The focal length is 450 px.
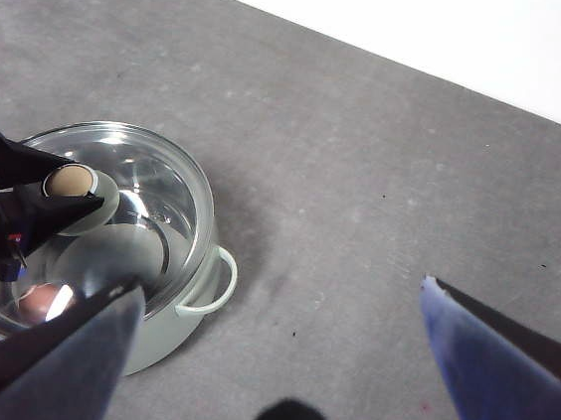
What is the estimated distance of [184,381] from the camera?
48.1 cm

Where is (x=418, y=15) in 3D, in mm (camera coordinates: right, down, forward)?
(218, -310, 706)

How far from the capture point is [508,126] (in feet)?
2.35

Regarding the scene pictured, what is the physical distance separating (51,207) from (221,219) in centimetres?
25.7

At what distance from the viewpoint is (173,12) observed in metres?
0.81

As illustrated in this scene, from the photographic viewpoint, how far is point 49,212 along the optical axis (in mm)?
350

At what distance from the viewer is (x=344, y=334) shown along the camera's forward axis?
521mm

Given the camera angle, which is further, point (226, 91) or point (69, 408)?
point (226, 91)

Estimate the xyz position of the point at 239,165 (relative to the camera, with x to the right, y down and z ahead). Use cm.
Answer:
(-5.9, -6.4, 63.8)

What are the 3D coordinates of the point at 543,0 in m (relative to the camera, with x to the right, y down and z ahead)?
(0.360, -0.288, 0.606)

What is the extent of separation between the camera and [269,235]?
0.58 meters

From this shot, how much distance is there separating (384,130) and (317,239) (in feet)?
0.74

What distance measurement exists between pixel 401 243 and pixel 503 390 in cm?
51.0

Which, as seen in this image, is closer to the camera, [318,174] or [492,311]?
[492,311]

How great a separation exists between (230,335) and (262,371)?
0.05 m

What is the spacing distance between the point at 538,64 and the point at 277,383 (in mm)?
600

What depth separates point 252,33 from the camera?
0.80 metres

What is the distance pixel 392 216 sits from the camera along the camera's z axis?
61.1 centimetres

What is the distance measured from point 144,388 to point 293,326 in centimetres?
17.2

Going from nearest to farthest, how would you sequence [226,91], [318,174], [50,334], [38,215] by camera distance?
[50,334] → [38,215] → [318,174] → [226,91]

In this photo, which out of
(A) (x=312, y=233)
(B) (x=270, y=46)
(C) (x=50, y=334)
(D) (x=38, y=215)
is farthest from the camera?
(B) (x=270, y=46)

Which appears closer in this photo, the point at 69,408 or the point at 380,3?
the point at 69,408

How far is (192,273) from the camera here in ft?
1.33
